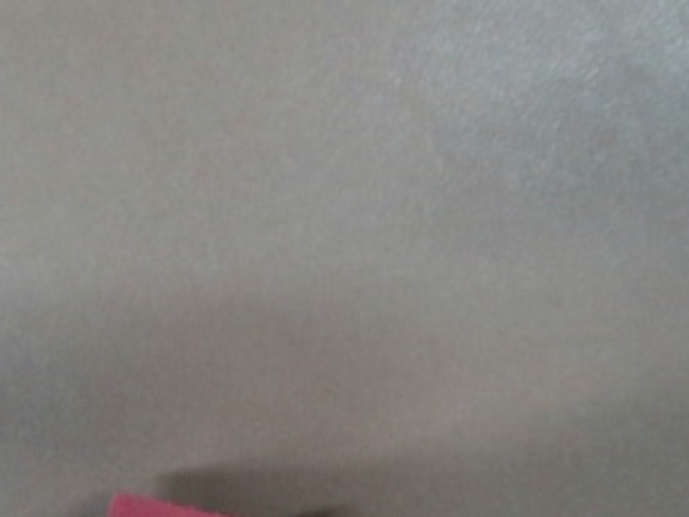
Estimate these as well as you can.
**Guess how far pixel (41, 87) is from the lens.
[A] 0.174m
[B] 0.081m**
[A]

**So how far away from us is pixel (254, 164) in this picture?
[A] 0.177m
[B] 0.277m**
[A]

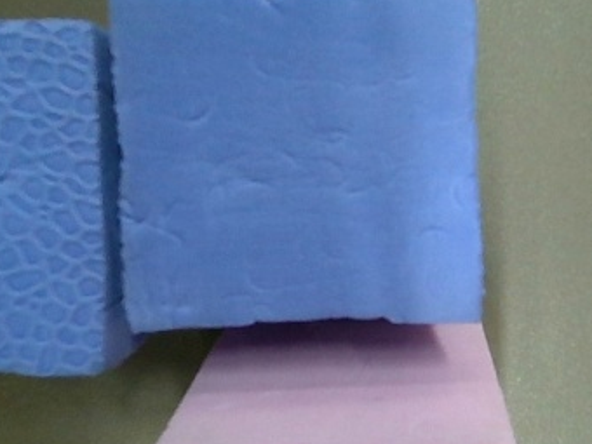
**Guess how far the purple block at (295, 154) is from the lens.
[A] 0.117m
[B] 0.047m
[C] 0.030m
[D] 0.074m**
[A]

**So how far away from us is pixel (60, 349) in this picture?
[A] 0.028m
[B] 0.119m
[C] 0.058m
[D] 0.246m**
[B]

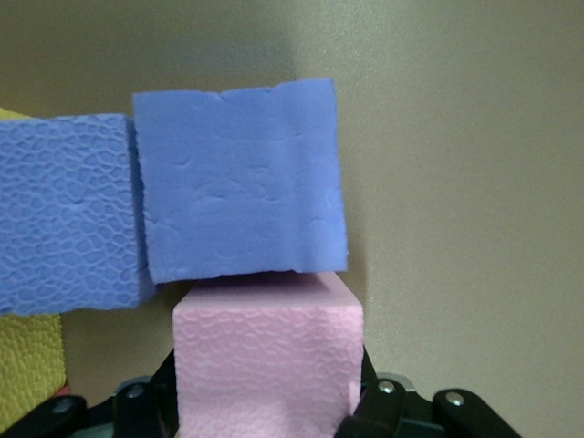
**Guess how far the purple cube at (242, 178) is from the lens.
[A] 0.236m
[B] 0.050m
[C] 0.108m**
[C]

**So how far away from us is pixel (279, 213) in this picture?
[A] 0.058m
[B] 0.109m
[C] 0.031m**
[B]

